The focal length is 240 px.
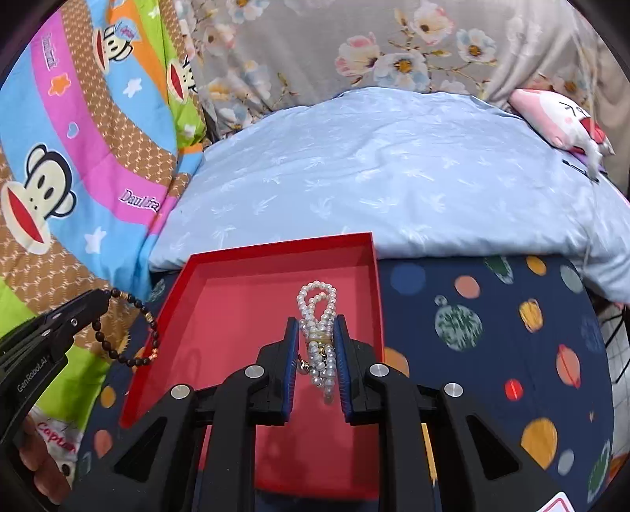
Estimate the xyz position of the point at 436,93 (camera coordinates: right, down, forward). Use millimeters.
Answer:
(465, -662, 686)

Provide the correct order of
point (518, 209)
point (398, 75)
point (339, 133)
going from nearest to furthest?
point (518, 209)
point (339, 133)
point (398, 75)

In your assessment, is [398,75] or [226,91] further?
[226,91]

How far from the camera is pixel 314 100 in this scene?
0.827 meters

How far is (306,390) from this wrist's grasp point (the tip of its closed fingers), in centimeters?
10.2

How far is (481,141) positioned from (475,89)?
0.482 metres

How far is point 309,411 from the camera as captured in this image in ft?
0.601

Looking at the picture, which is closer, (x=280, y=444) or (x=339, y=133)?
(x=280, y=444)

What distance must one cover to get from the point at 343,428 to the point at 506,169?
0.500 meters

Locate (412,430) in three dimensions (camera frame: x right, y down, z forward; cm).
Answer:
(2.4, 4.2, 4.8)

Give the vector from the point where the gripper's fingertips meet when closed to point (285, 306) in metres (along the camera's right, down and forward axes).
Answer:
(-0.035, 0.010, 0.141)

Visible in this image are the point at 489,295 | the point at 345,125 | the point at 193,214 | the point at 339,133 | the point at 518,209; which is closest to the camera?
the point at 489,295

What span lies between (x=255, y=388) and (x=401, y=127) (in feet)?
2.193

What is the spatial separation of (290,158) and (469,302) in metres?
0.444

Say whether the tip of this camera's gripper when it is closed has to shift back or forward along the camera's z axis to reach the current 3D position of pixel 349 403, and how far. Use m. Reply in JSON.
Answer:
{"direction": "back", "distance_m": 0.065}

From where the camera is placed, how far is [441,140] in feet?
1.501

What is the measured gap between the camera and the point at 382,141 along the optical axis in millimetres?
477

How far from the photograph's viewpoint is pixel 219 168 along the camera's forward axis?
563 mm

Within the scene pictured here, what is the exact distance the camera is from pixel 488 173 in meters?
0.335

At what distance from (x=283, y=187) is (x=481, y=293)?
1.113 ft

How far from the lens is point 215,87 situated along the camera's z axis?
0.749m

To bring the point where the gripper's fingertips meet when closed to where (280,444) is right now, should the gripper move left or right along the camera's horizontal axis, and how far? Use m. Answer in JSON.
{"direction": "left", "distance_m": 0.031}

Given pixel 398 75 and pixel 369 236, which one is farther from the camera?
pixel 398 75

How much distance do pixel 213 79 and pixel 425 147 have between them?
2.882ft

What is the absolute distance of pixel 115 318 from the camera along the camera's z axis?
289 mm

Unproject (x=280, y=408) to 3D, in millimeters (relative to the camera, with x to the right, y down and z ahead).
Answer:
(-10, 42, 62)

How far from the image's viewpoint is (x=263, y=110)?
876 mm
